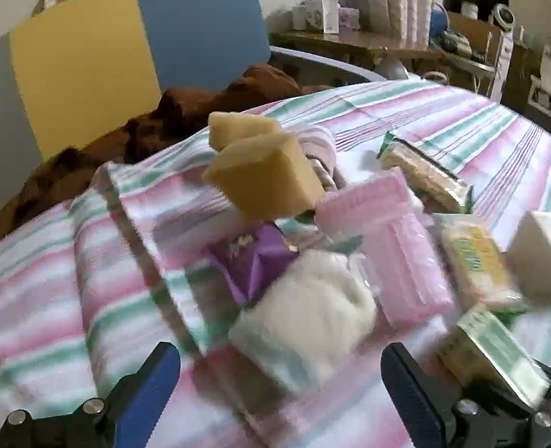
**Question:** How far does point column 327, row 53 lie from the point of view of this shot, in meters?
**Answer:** 0.934 meters

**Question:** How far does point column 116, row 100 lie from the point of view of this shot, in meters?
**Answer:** 0.677 meters

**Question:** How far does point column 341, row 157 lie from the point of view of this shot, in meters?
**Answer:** 0.282 meters

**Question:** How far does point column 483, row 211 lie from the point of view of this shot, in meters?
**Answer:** 0.246 meters

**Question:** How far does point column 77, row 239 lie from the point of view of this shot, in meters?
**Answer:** 0.244 meters

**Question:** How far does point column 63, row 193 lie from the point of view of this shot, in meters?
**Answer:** 0.436 meters

